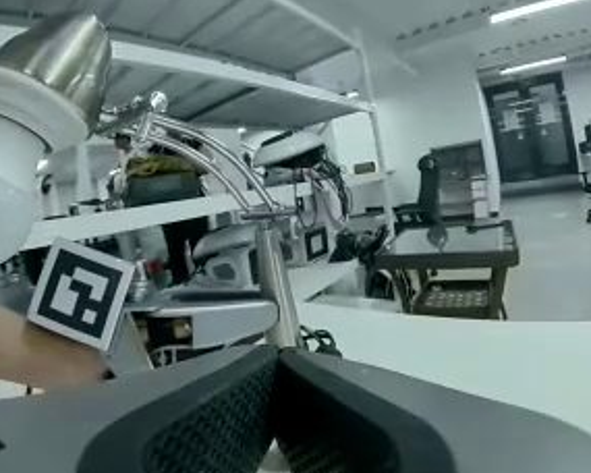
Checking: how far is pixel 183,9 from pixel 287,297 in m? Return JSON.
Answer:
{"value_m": 1.347}
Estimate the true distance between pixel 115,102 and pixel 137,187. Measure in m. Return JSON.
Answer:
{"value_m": 0.336}
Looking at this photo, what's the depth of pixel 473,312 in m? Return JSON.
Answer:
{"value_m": 1.387}
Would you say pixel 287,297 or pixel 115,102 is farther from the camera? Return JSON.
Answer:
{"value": "pixel 115,102"}
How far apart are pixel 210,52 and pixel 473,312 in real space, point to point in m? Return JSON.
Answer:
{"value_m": 1.919}
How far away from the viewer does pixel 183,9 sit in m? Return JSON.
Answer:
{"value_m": 1.055}
